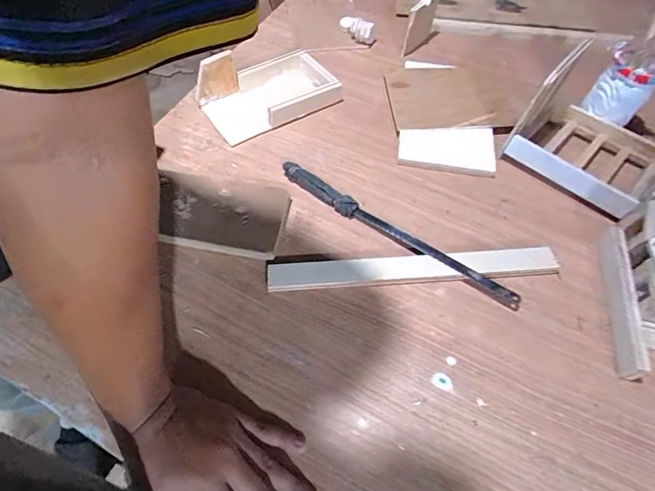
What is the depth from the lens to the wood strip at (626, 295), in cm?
44.1
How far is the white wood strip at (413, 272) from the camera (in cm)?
46.4
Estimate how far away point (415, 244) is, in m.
0.47
